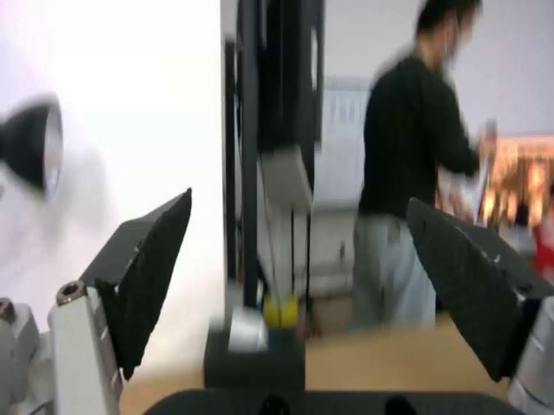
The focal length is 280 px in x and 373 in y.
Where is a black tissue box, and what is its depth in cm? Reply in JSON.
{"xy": [276, 368], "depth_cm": 53.3}
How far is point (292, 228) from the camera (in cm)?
269.6
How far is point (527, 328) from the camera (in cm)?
7.4
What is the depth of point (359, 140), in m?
2.712
